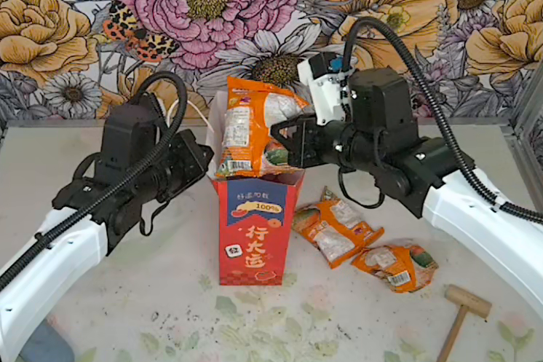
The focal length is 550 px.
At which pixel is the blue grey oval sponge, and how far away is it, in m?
(52, 357), 0.879 m
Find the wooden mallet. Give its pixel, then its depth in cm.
(468, 301), 94.2 cm
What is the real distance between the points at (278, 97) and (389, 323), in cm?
43.5
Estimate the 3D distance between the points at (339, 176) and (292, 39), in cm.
47.2
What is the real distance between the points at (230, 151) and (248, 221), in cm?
10.9
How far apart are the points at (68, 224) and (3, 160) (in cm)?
71.9
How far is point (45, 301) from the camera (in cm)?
51.7
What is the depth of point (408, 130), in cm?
63.2
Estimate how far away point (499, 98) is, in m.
1.25
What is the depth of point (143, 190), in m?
0.68
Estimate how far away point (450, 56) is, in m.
1.15
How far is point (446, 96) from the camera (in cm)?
123.7
